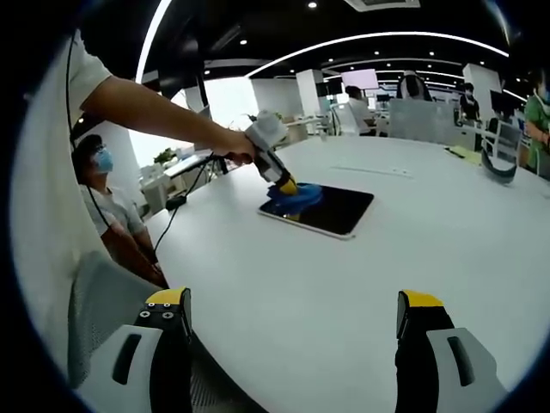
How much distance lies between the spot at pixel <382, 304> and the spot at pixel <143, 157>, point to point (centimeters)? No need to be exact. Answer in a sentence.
The segment joining the spot at pixel <382, 304> and the spot at pixel <143, 157> has a length of 451 cm.
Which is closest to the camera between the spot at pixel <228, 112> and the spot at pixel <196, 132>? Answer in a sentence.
Of the spot at pixel <228, 112> and the spot at pixel <196, 132>, the camera is closer to the spot at pixel <196, 132>.
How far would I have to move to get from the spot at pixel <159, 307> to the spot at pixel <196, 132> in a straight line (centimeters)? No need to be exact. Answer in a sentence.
The segment joining the spot at pixel <159, 307> and the spot at pixel <196, 132> has a length of 32 cm.
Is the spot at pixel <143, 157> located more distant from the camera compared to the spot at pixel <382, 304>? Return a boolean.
True
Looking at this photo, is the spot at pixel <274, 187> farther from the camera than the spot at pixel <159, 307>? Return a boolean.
True
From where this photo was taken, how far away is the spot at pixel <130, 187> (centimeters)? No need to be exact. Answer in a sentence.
The spot at pixel <130, 187> sits 282 cm from the camera.
